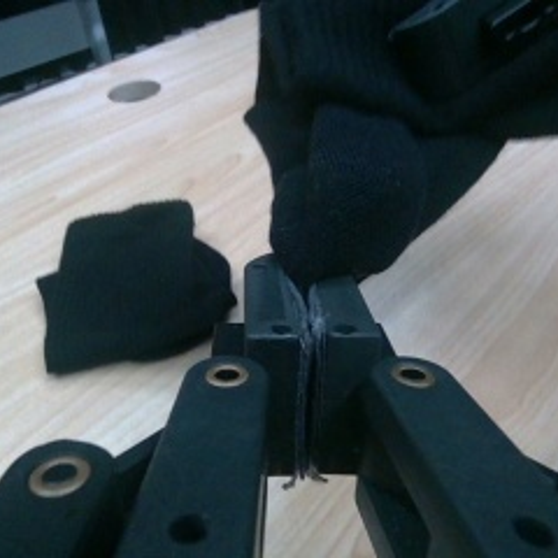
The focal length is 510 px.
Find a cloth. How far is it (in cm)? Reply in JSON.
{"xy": [136, 294], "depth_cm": 23.5}
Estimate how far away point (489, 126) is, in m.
0.130
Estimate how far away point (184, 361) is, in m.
0.232
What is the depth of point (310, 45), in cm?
12.1
